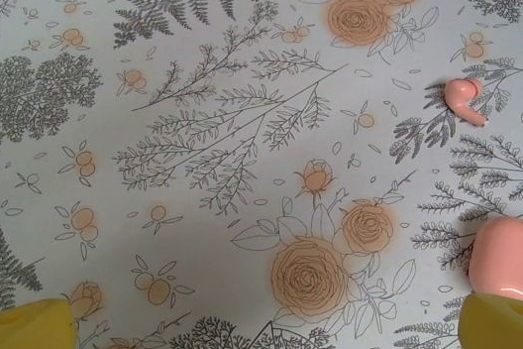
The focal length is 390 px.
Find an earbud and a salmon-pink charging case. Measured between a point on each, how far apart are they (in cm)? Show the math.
Earbud: pixel (461, 92), depth ≈ 22.2 cm
Salmon-pink charging case: pixel (520, 261), depth ≈ 17.8 cm
Gap in the image plane ≈ 8.8 cm
Depth gap = 22.2 - 17.8 = 4.4 cm
Straight-line distance = √(gap in the image plane² + depth gap²) = √(8.8² + 4.4²) = 9.8 cm
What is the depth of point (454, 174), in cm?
21.7
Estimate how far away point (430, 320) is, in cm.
19.0
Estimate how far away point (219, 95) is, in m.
0.241
